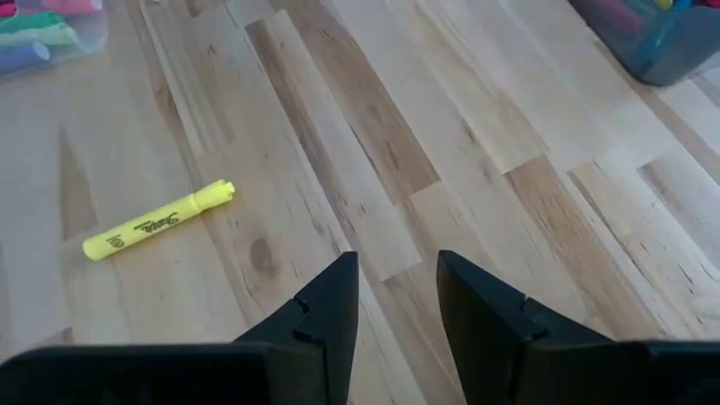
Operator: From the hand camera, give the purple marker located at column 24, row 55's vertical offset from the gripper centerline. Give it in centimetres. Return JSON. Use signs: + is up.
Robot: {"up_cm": 6.7}
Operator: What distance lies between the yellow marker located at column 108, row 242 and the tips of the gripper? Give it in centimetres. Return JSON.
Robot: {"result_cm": 27.1}
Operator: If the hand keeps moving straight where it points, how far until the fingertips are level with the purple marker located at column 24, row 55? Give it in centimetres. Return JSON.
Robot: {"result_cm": 28.1}
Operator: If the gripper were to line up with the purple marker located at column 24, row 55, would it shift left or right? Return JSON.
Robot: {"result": "left"}
